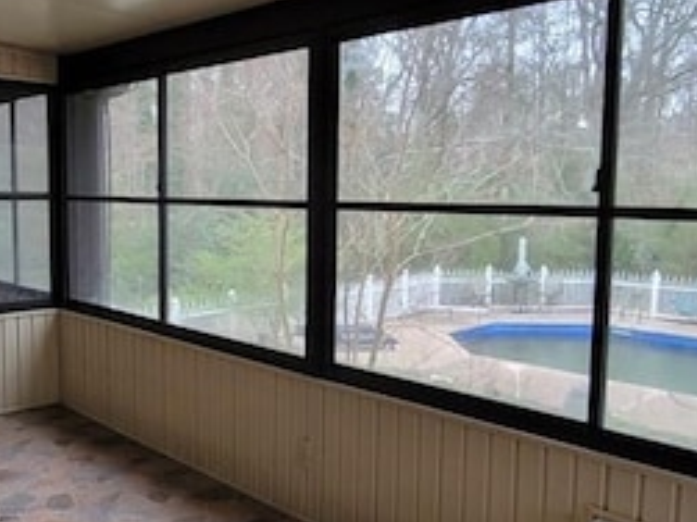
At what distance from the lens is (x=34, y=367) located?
491 centimetres

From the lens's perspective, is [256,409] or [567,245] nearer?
[567,245]

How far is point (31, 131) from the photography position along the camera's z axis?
4800 millimetres

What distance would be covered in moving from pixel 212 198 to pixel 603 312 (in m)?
2.12

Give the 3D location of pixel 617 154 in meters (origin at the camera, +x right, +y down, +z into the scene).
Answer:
(0.83, -0.34, 2.42)

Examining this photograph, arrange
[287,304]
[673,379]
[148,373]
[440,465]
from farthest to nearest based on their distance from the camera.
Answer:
1. [148,373]
2. [287,304]
3. [440,465]
4. [673,379]

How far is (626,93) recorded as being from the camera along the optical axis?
7.91 ft

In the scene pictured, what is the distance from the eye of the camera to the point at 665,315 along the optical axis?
93.9 inches

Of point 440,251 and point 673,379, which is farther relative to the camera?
point 440,251

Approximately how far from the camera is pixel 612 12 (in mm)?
2414

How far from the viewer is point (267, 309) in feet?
11.9

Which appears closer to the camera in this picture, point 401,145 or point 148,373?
point 401,145

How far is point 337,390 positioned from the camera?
10.6 feet

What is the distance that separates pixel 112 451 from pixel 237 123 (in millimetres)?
2020

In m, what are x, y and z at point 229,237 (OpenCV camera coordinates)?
(-0.64, -0.12, 3.82)

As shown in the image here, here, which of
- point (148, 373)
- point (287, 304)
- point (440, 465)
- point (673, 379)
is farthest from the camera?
point (148, 373)

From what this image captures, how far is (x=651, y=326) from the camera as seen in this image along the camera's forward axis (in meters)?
2.41

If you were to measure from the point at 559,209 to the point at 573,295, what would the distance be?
29 cm

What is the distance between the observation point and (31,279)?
4.93 m

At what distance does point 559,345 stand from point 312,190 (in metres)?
1.25

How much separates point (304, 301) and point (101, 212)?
6.26 ft

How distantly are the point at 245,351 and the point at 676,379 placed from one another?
1.99 m

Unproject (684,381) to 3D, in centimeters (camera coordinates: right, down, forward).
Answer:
(100, 37, 236)
